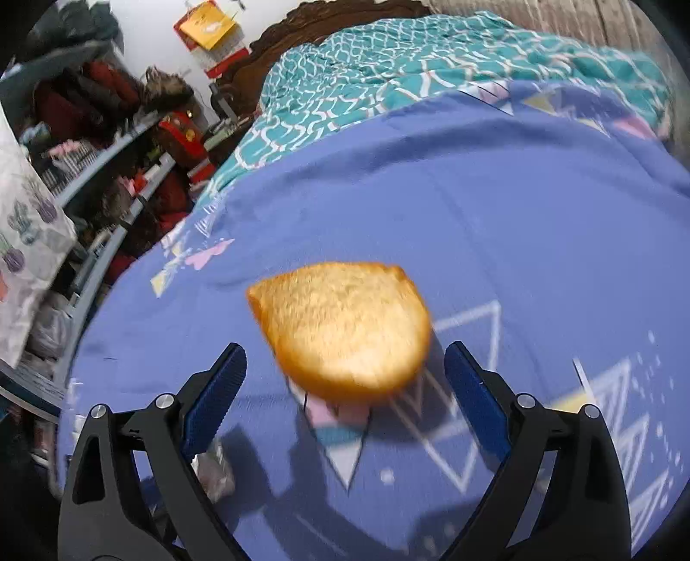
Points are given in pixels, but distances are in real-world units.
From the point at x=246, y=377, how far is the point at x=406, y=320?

12.8cm

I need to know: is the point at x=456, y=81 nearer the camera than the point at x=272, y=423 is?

no

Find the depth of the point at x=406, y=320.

10.1cm

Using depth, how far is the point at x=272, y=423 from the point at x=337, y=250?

13.8cm

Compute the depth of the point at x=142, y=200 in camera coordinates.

113.8cm

